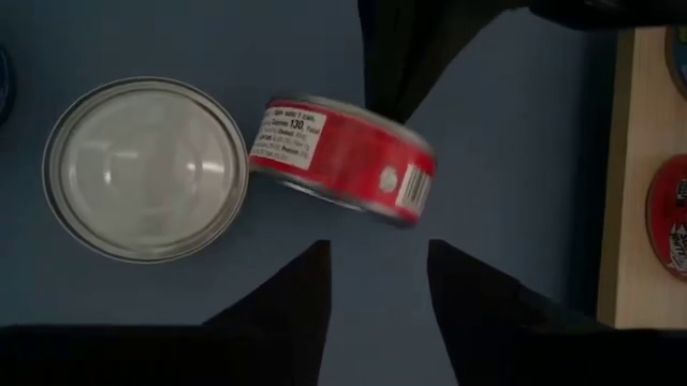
For this image, determine the depth of point (373, 38). Answer in m. Number only.
Answer:
0.13
please estimate depth for point (573, 138)
Answer in m. Number only.
Answer:
0.25
From where this photo was taken, how far away is point (320, 17) in m? Number only.
Answer:
0.22
Which object has the greater depth, point (167, 177) or point (393, 271)?
Answer:
point (393, 271)
At what distance from the camera does point (377, 65) appear in m? Number only.
Answer:
0.13
